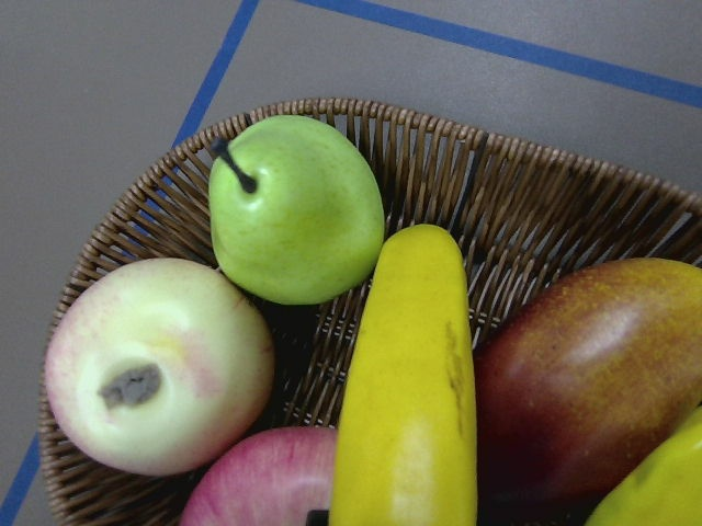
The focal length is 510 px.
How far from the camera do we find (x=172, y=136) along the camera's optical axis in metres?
0.281

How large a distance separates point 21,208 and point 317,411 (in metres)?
0.209

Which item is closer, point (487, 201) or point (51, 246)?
point (487, 201)

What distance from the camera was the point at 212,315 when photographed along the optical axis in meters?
0.178

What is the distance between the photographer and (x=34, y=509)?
10.02 inches

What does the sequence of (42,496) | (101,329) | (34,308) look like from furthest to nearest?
(34,308) > (42,496) > (101,329)

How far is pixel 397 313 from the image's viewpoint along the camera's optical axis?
0.169 metres

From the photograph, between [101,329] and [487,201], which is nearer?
[101,329]

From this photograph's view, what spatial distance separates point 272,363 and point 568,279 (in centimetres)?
11.4

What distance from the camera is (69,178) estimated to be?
0.288m

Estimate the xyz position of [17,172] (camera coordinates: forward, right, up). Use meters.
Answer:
(0.296, -0.196, 0.052)

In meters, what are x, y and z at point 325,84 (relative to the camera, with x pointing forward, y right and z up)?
(0.269, -0.014, 0.094)

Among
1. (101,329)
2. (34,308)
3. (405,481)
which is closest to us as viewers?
(405,481)

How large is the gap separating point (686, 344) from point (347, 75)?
7.91 inches

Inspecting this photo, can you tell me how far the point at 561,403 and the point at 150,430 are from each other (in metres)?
0.130

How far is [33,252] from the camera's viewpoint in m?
0.283

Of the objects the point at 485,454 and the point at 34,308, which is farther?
the point at 34,308

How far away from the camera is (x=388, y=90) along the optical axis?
26.2cm

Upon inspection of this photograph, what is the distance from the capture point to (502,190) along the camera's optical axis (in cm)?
20.9

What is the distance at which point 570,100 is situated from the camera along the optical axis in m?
0.243

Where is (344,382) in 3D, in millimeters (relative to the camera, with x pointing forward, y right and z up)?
(233, -3, -56)

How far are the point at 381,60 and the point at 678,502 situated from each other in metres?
0.229

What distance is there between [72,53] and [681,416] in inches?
13.84
